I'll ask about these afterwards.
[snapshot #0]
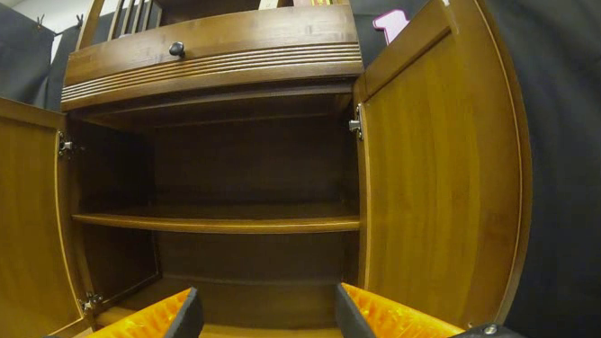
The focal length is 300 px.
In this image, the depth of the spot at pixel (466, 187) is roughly 6.9 inches.
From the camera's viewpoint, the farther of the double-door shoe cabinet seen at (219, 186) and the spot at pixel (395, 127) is the double-door shoe cabinet seen at (219, 186).
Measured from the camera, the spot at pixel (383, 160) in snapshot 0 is 13.8 inches away.
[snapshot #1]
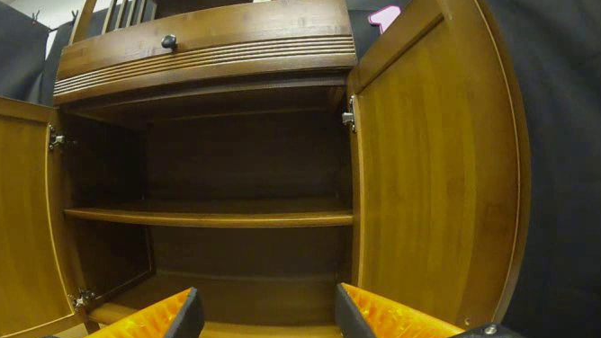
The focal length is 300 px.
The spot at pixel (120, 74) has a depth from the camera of 16.1 inches.
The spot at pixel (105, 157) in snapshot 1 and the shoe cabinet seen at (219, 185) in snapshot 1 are 13.1 inches apart.
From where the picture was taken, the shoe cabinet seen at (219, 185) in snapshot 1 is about 31.6 inches away.
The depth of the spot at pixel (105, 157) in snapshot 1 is 23.5 inches.
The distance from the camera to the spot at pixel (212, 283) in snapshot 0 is 33.2 inches.
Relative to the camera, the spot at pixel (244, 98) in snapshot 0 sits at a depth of 17.4 inches.
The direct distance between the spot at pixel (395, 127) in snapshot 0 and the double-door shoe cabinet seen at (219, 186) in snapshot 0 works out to 24.6 inches.
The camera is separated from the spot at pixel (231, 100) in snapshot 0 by 17.7 inches.
